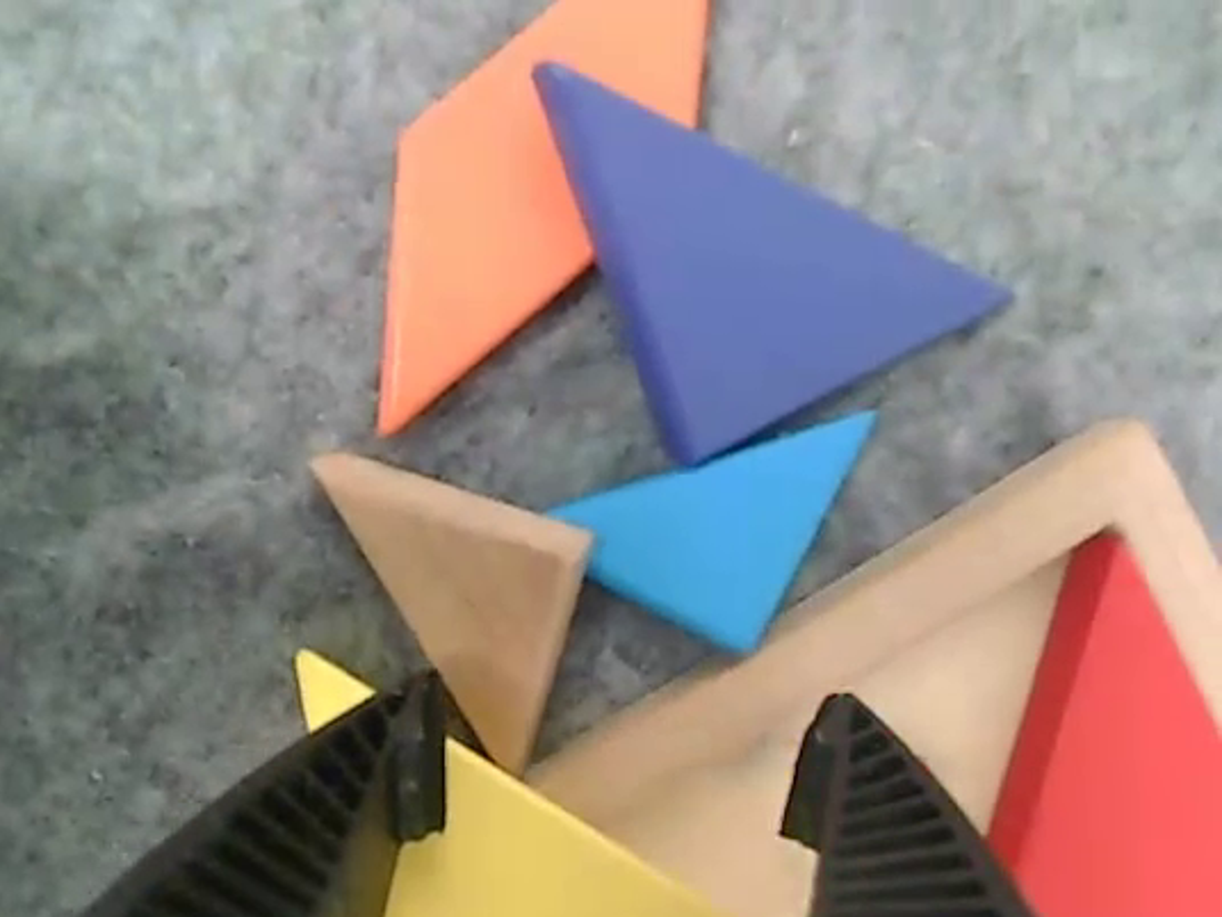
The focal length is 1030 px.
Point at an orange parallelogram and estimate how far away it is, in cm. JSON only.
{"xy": [507, 215], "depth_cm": 13.2}
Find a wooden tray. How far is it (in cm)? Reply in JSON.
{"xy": [906, 630], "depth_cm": 13.8}
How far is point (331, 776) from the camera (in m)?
0.107
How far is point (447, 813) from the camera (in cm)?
12.1
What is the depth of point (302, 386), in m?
0.133
